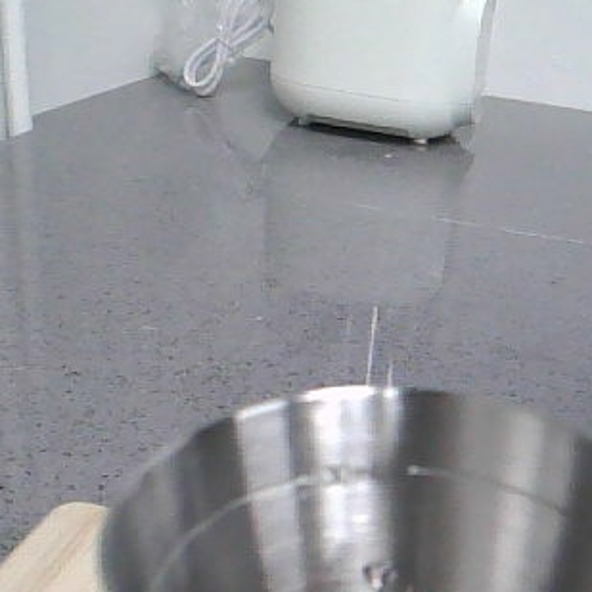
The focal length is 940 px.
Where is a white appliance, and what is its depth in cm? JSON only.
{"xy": [364, 60], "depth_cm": 88.9}
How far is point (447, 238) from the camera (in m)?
0.68
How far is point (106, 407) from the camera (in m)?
0.41
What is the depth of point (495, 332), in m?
0.54
